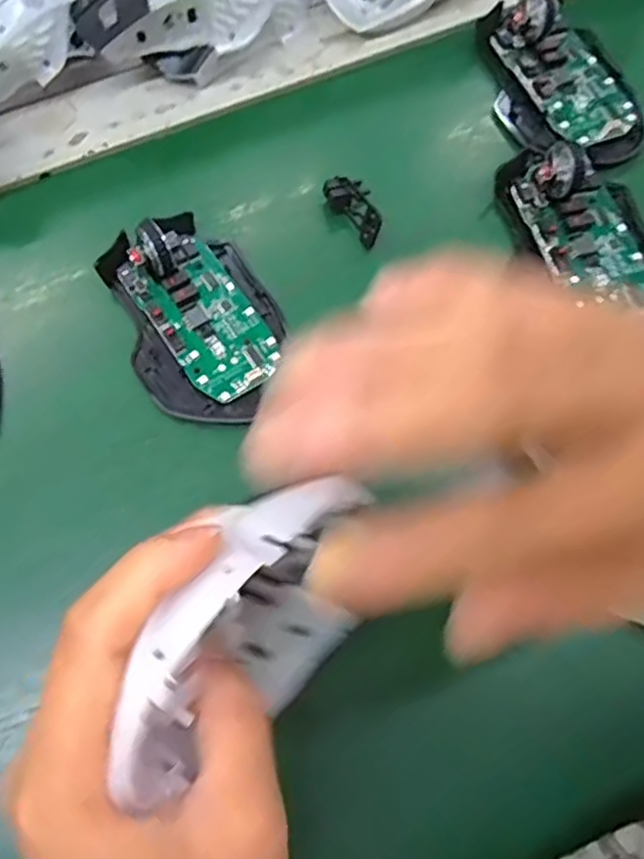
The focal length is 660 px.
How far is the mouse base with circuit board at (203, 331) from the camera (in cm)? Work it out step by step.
Edge pixels: (123, 230), (250, 423)
True size: about 10.9 cm
Size in pixels = sqrt((250 - 123)^2 + (423 - 230)^2) = 231 px
Distance from the camera = focal length * true size / size in pixels = 660 * 10.9 / 231 = 31.1 cm
